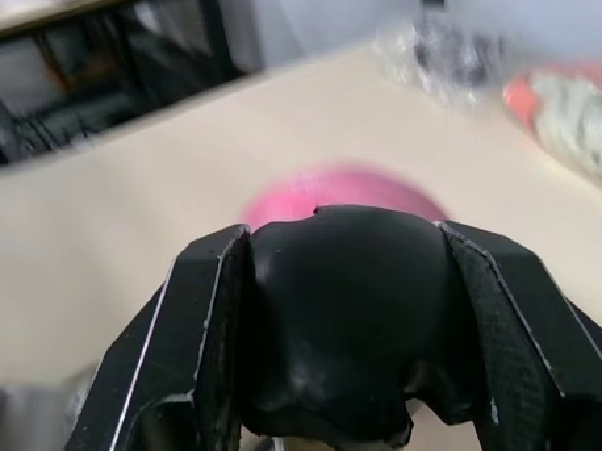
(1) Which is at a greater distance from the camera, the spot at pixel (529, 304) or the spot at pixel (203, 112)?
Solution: the spot at pixel (203, 112)
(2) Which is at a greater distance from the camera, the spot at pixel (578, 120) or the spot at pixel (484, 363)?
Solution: the spot at pixel (578, 120)
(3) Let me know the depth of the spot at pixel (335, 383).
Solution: 69 millimeters
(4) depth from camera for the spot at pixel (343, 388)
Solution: 69 millimeters
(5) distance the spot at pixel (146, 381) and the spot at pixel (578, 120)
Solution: 593 millimeters
